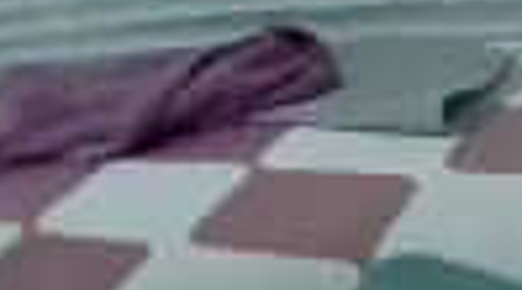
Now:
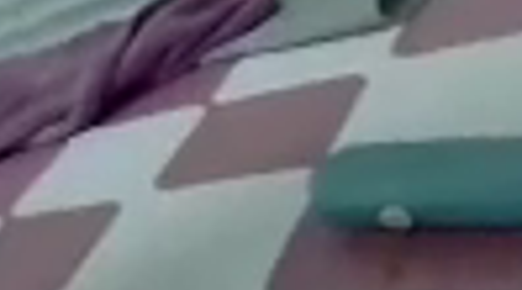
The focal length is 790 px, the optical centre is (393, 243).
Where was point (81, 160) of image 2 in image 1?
[115, 189]
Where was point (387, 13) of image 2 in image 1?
[447, 121]
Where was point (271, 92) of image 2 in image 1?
[318, 170]
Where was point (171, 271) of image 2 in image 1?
out of view
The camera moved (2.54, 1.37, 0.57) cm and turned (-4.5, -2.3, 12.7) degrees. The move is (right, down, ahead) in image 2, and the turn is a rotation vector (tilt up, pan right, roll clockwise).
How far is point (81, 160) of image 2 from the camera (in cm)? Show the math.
In image 1: (115, 189)
Lens distortion: too large to triangulate
Depth ≈ 37.4 cm
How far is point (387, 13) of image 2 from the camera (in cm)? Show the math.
In image 1: (447, 121)
Lens distortion: small
Corrected for the turn = (447, 121) rotated by (4.5, 2.3, -12.7) degrees = (444, 44)
Shift in x = 444 - 387 = 57 px
Pixels from centre = 444 - 393 = 51 px
Depth = (focal length * move right - pixels from centre * move ahead) / shift = (790 * 2.54 - 51 * 0.57) / 57 = (2006.6 - 29.07) / 57 = 1977.53 / 57 = 34.7 cm
